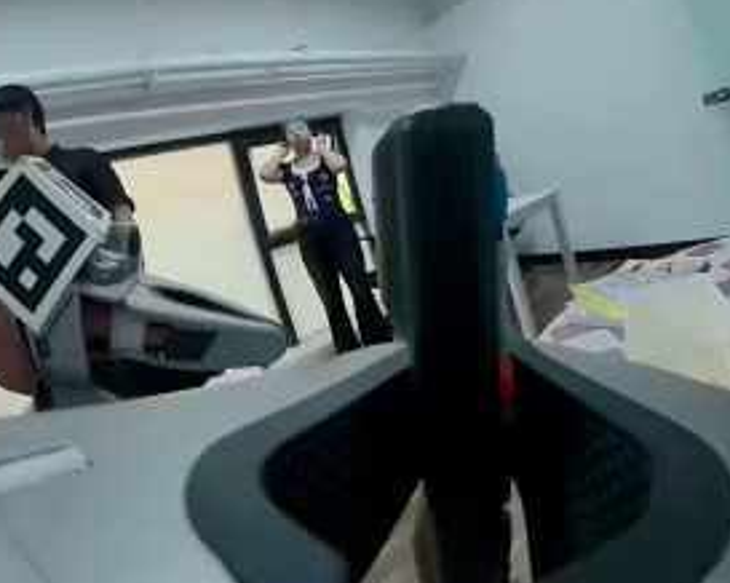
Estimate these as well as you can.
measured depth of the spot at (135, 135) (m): 2.52
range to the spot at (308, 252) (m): 2.61
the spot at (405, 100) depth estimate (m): 3.42
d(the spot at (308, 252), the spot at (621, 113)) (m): 2.30
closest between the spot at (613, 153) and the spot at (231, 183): spot at (613, 153)
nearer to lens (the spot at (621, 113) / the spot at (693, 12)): spot at (693, 12)
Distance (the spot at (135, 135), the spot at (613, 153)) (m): 3.31
